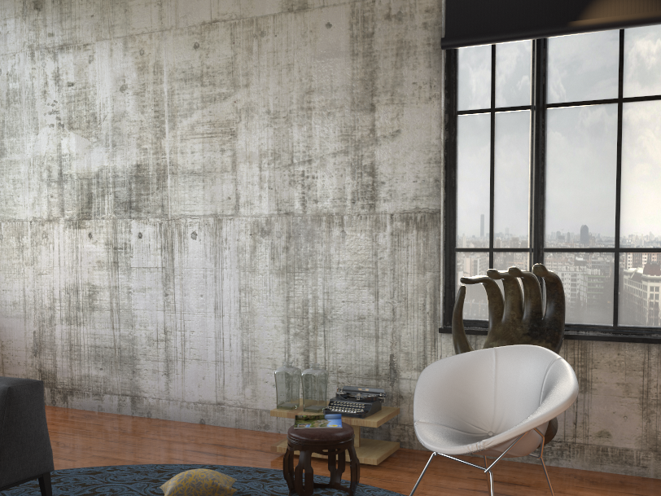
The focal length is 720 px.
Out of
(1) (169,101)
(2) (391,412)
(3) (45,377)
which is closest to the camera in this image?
(2) (391,412)

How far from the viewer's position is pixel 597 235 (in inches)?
201

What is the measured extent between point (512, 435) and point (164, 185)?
4.20 meters

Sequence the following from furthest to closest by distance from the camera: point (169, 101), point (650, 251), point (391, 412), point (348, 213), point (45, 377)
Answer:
point (45, 377), point (169, 101), point (348, 213), point (391, 412), point (650, 251)

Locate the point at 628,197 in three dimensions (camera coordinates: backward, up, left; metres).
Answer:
(-5.02, 0.35, -2.08)

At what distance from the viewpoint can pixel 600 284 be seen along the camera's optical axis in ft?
16.7

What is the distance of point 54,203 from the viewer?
717 cm

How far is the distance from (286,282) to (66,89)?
299cm

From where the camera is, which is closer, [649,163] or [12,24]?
[649,163]

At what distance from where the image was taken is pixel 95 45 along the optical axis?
6912 mm

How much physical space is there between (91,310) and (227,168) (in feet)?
6.65

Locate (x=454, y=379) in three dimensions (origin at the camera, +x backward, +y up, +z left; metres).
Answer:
(-4.20, -0.77, -0.73)

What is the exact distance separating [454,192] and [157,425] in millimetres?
3323

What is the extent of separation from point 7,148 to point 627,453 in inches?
251

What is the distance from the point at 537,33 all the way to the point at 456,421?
2.75 metres

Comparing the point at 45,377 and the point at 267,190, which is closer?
the point at 267,190

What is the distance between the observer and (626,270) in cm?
502

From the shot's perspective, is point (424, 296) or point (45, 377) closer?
point (424, 296)

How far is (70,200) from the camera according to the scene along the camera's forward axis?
23.2ft

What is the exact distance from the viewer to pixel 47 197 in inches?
284

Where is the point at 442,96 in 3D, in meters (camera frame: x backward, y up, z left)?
(-5.49, 1.14, -0.84)

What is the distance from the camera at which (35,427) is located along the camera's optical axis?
165 inches

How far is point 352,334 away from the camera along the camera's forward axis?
19.1ft
